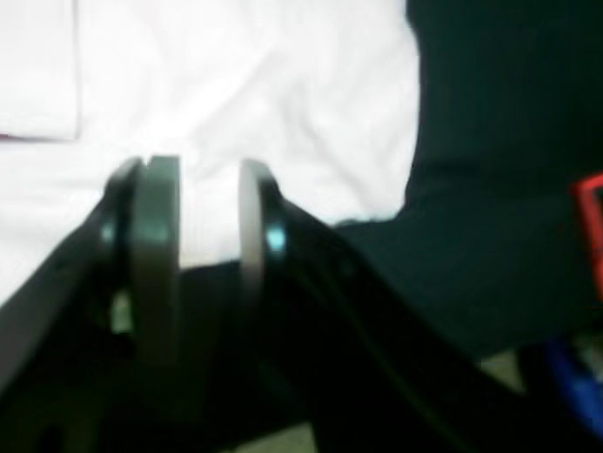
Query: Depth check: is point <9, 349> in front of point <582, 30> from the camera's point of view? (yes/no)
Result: yes
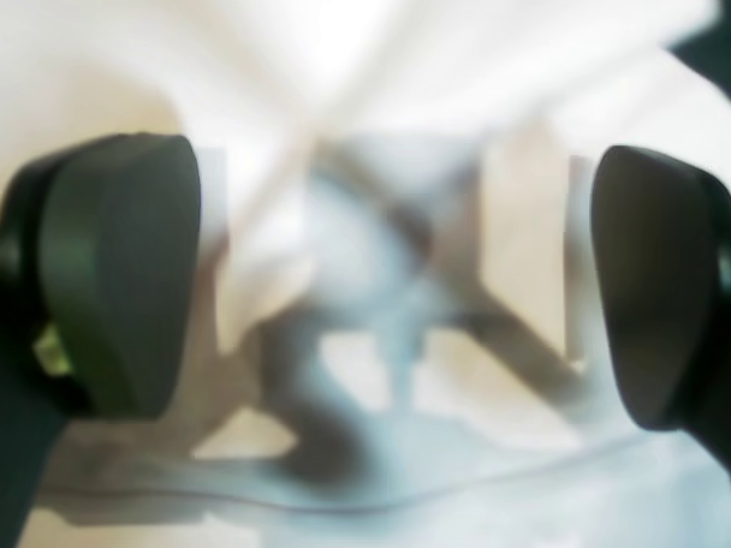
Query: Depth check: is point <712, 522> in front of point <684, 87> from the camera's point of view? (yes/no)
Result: no
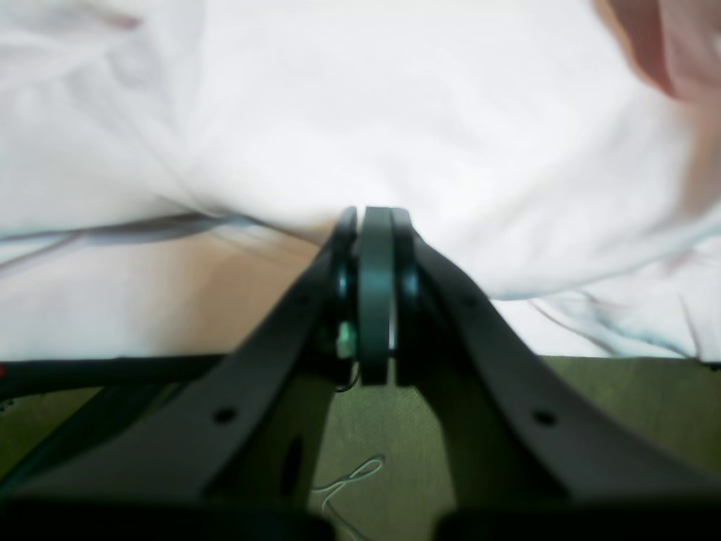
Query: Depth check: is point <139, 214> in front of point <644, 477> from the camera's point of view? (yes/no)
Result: no
